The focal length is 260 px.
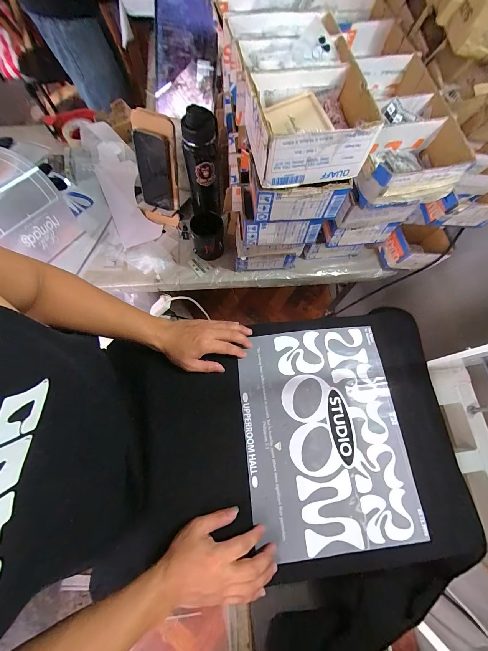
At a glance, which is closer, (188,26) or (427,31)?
(427,31)

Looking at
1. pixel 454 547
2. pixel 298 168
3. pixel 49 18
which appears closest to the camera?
pixel 298 168

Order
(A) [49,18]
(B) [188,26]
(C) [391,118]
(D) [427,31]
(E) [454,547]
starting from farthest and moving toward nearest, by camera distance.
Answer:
(A) [49,18], (B) [188,26], (D) [427,31], (C) [391,118], (E) [454,547]

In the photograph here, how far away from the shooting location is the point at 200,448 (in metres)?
0.465

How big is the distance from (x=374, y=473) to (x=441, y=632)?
0.785 m

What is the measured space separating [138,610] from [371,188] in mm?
690

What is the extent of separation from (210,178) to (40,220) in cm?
39.3

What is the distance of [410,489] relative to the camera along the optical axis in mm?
425

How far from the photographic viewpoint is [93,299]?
40.1 centimetres

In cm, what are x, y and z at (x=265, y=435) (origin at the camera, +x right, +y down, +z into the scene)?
(3.7, 18.9, 44.4)

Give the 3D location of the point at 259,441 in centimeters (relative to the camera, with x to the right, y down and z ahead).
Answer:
(2.6, 19.7, 44.1)

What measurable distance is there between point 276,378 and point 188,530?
26.3cm

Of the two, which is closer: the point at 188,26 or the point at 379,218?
the point at 379,218

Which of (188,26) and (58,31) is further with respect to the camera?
(58,31)

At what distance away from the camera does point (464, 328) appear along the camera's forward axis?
2.187ft

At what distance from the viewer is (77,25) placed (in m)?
1.086

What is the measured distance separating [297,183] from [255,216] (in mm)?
91

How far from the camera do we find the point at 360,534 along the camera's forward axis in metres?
0.403

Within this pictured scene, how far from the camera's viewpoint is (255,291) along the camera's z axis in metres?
1.585

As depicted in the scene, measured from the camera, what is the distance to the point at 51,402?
426 millimetres

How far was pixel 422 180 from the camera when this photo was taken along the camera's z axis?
0.429 metres

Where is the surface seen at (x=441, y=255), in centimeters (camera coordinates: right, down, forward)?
(50.6, -18.0, 66.6)

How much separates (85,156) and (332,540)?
42.11 inches
